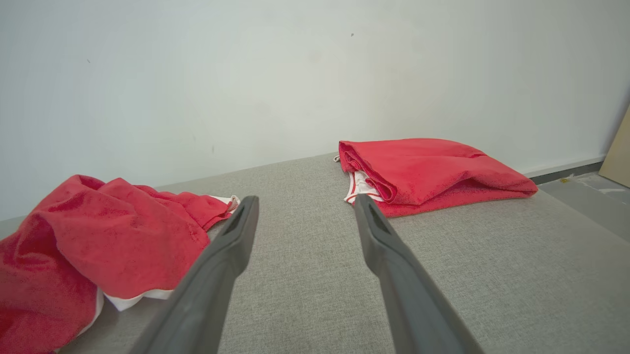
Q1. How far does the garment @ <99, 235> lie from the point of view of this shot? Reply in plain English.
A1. Depth: 17.9 cm.

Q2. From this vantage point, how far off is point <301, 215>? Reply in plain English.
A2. It's about 28.9 cm away.

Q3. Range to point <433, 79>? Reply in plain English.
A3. Somewhere near 59.1 cm.

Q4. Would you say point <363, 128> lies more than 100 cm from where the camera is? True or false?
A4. false

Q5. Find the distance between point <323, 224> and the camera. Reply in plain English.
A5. The depth is 27.1 cm.

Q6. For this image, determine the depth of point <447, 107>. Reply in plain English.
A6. About 62.8 cm from the camera.

